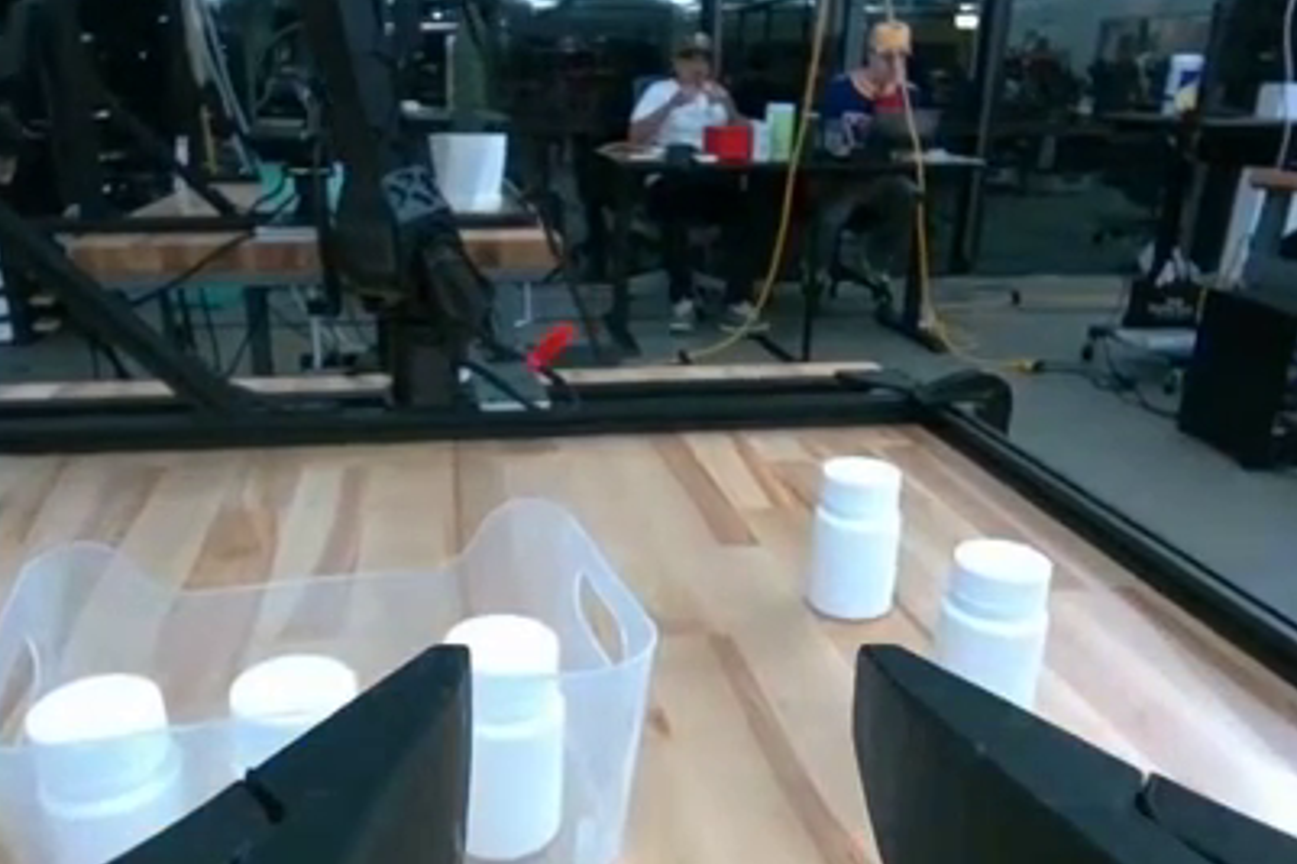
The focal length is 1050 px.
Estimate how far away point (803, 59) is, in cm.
405.9
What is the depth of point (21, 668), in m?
0.356
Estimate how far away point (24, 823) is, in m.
0.290
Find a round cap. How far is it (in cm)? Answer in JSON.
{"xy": [997, 571], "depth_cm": 39.5}
